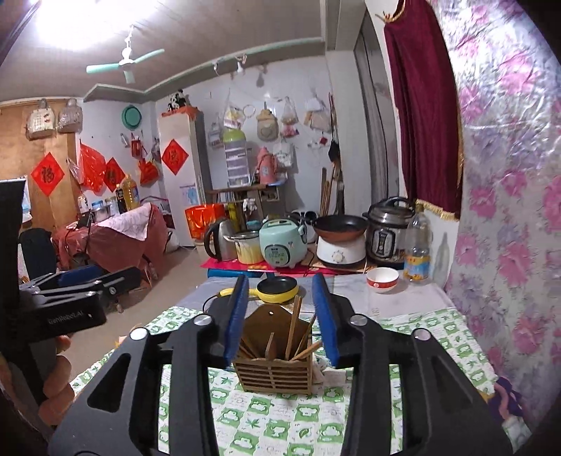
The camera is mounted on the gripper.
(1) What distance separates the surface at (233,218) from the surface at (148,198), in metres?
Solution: 1.474
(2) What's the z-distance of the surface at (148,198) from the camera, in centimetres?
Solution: 267.1
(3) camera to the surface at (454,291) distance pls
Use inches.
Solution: 21.2
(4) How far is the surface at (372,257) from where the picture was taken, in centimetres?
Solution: 87.7
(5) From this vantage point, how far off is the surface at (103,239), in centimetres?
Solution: 119.1
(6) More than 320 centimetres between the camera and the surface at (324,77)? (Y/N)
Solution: N
